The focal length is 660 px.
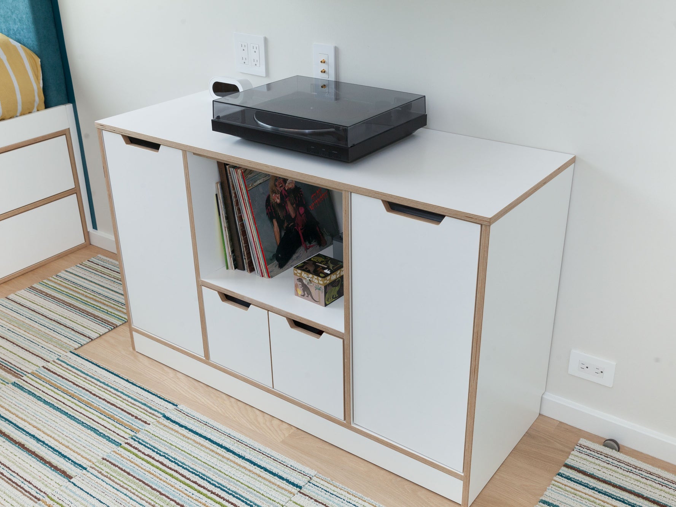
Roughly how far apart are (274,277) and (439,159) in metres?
0.61

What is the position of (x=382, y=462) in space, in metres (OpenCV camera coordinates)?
(0.12, 0.54, 1.71)

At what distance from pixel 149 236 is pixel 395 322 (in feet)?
2.83

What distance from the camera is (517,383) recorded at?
1681mm

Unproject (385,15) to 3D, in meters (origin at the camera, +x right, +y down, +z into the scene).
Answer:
(0.13, -0.64, 1.77)

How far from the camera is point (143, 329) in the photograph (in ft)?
7.13

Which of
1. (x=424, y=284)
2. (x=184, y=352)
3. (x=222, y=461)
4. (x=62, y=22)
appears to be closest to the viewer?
(x=424, y=284)

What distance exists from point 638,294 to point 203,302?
46.6 inches

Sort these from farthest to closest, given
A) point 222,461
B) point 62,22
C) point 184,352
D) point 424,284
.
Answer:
point 62,22
point 184,352
point 222,461
point 424,284

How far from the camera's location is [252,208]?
184cm

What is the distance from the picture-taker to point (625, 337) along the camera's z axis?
169 centimetres

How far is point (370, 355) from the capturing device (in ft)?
5.27

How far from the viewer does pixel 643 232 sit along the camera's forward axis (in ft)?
5.16

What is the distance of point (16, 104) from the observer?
2.53 metres

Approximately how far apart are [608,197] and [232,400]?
120cm

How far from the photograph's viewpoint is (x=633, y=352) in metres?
1.69

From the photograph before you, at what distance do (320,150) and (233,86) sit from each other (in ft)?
2.27

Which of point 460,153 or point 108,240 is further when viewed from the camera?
point 108,240

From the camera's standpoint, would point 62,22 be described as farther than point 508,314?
Yes

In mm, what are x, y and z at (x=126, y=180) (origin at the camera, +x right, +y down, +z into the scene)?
(-624, -216, 1952)

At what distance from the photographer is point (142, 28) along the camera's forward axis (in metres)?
2.35

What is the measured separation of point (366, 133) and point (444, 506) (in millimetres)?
923

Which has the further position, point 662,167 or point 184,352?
point 184,352
